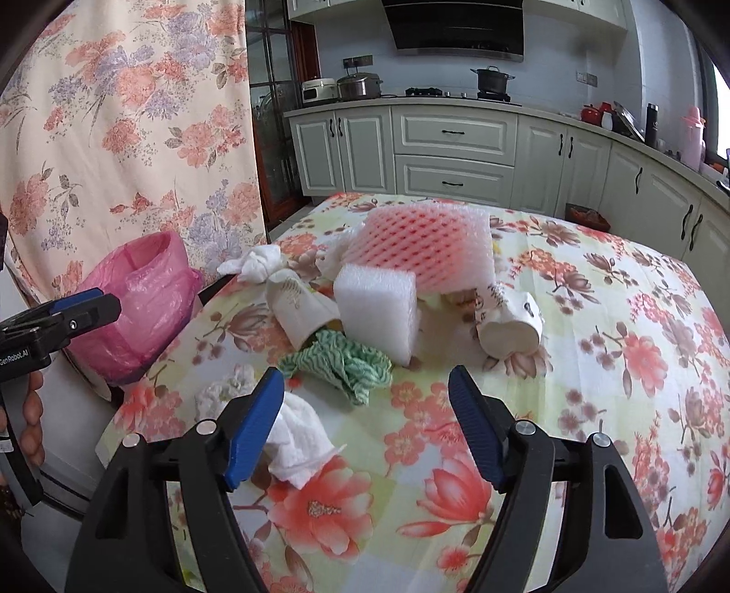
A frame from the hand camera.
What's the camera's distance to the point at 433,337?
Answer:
252 mm.
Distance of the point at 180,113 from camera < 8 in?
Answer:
No.
